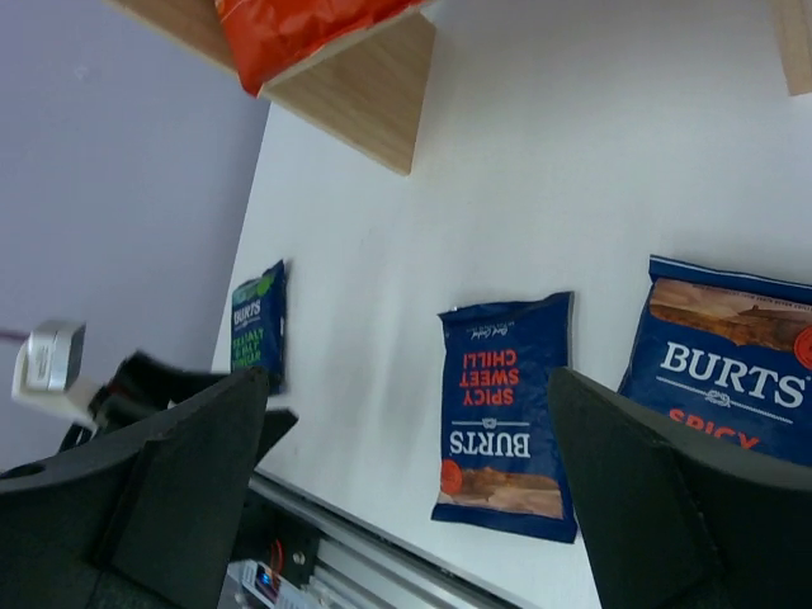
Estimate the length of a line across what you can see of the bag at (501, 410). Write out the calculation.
Actual size ≈ 19.3 cm
Opposite edges: (500, 303), (503, 530)
Size in the image = √((503 − 500)² + (530 − 303)²) = 227 px
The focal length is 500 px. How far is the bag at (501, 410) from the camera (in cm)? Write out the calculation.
Depth = focal length × actual size / size in the image = 500 × 19.3 / 227 = 42.5 cm
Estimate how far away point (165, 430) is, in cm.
9.2
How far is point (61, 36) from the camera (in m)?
0.701
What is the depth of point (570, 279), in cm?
42.9
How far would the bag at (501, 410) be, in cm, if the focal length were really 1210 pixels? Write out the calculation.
Depth = focal length × actual size / size in the image = 1210 × 19.3 / 227 = 102.9 cm
